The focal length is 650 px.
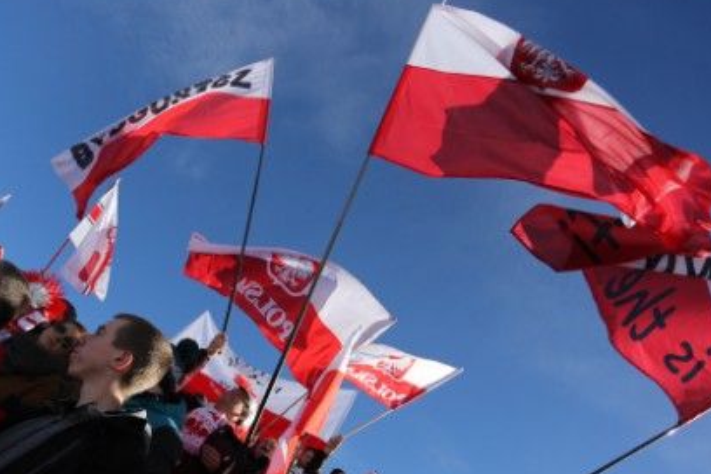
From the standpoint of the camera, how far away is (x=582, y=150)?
253 inches

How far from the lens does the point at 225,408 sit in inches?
220

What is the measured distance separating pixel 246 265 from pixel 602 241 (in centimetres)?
419

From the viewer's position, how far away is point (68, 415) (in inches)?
82.3

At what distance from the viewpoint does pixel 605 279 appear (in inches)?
245

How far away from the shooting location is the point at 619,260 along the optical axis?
6188mm

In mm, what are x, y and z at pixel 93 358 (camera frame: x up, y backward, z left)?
(-477, -2435, 1043)

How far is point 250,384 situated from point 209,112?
5996mm

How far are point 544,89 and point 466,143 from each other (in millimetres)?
859

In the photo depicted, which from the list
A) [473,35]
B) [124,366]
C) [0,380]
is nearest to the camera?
[124,366]

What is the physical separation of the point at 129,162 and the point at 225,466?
3.48m

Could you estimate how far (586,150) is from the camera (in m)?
6.40

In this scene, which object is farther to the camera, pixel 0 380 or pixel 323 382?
pixel 323 382

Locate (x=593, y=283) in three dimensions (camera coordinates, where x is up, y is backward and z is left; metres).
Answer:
(-0.44, -6.24, -2.14)

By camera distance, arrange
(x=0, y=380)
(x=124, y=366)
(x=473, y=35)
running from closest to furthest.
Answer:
(x=124, y=366), (x=0, y=380), (x=473, y=35)

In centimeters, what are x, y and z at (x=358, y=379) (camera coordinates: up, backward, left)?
(-211, -956, -2)

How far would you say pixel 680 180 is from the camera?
5.99 meters

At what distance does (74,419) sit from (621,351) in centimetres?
509

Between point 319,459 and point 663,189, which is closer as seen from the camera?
point 663,189

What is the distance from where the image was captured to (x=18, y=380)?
11.7 ft

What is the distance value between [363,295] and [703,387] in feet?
13.4

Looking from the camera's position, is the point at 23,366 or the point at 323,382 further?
the point at 323,382

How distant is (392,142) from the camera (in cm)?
648
